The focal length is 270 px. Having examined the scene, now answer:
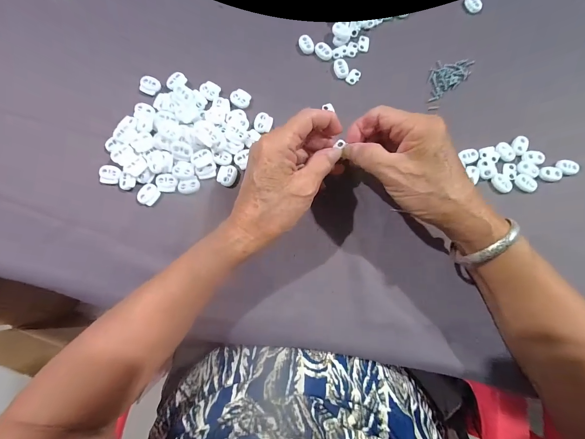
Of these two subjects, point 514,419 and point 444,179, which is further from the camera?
point 514,419

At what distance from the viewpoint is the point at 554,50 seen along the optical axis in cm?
41.5

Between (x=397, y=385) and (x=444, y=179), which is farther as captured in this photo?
(x=397, y=385)

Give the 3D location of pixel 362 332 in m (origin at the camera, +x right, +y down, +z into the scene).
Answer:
(0.071, 0.115, 0.275)

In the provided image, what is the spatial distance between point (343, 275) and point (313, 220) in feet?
0.209

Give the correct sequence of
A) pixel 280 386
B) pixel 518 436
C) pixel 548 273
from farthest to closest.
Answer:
pixel 518 436 > pixel 280 386 > pixel 548 273

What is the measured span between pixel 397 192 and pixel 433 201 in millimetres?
28

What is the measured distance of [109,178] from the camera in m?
0.280

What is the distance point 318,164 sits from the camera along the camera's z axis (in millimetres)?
231

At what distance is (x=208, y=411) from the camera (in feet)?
0.805

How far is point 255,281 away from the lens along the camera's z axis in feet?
0.866

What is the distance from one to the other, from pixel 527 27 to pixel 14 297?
3.602ft

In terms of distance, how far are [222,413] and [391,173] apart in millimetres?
254

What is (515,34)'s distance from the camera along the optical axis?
1.510ft

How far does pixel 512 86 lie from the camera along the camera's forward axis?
0.472 metres

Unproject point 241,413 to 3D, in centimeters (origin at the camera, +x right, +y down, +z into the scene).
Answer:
(-4.4, 16.8, 23.4)

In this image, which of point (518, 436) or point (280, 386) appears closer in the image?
point (280, 386)

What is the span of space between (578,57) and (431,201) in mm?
418

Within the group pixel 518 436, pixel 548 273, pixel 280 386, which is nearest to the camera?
pixel 548 273

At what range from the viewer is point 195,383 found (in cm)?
29.2

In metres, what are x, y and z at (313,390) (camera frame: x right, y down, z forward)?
(0.019, 0.153, 0.242)

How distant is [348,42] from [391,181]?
0.644ft

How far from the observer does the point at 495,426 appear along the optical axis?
0.285 m
